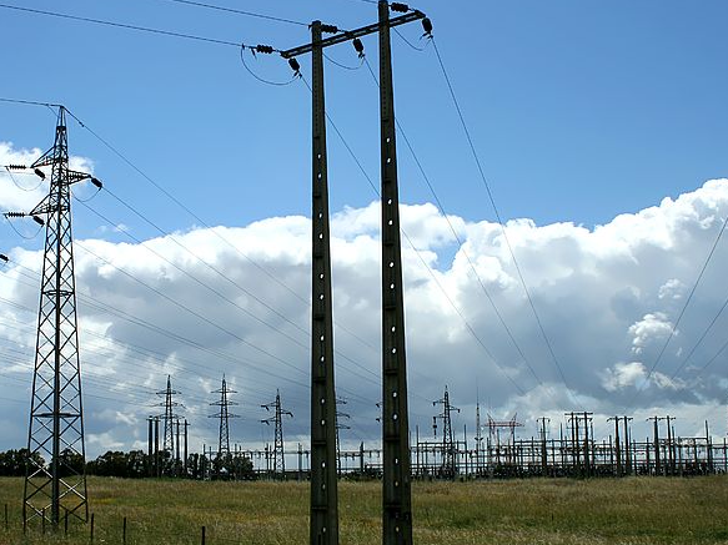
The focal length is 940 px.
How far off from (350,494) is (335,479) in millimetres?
49753

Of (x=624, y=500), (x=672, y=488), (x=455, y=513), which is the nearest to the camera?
(x=455, y=513)

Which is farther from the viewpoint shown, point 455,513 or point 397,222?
point 455,513

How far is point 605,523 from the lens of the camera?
127 ft

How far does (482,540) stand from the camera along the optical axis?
28745 mm

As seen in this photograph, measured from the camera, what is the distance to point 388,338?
1920 cm

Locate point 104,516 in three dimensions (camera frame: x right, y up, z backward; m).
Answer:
(-12.05, -11.34, -42.45)

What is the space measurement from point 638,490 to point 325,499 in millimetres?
54142

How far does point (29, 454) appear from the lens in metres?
33.5

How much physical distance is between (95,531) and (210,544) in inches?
277

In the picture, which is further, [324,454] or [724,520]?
[724,520]

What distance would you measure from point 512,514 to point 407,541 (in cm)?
2798

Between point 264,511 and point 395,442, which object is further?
point 264,511

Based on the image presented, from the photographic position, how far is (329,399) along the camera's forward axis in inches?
777

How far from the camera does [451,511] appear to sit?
46848 mm

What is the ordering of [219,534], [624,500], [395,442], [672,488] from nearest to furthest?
[395,442], [219,534], [624,500], [672,488]

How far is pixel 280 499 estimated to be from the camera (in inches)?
2448

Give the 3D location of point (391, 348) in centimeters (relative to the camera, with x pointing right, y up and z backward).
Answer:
(56, -156, -1914)

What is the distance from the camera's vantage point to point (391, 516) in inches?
734

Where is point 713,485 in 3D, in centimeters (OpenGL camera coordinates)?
(2642, -1617, -7119)

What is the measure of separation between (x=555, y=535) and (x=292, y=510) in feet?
70.6

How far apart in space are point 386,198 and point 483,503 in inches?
1442

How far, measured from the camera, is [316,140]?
860 inches
